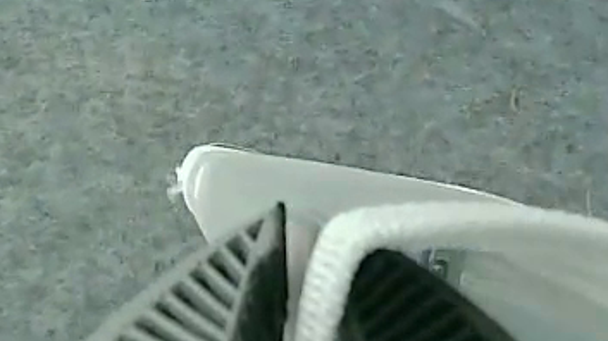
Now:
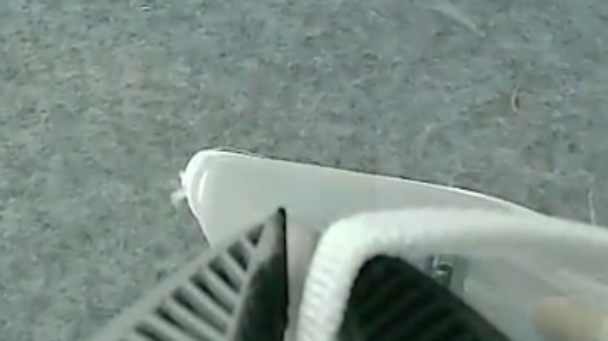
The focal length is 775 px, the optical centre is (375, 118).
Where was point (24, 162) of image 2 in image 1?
[23, 151]
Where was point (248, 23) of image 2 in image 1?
[250, 16]
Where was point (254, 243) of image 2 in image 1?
[253, 238]
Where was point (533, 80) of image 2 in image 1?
[532, 79]
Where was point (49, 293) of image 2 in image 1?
[46, 283]
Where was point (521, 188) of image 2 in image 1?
[519, 187]
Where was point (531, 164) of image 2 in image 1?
[529, 164]
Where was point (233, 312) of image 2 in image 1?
[232, 307]
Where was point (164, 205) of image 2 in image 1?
[162, 198]
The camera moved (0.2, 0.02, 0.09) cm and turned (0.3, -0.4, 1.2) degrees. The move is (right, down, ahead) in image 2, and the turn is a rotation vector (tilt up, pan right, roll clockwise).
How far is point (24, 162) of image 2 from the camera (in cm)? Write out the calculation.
Same point in image 1: (23, 151)
Lens distortion: small
Corrected for the turn = (23, 151) rotated by (-0.3, 0.4, -1.2) degrees = (30, 162)
Shift in x = 30 - 24 = 6 px, too small to triangulate
Estimated depth ≈ 29.8 cm
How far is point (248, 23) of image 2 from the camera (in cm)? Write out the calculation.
Same point in image 1: (250, 16)
Lens distortion: small
Corrected for the turn = (250, 16) rotated by (-0.3, 0.4, -1.2) degrees = (254, 23)
Shift in x = 254 - 248 = 6 px, too small to triangulate
Estimated depth ≈ 33.9 cm
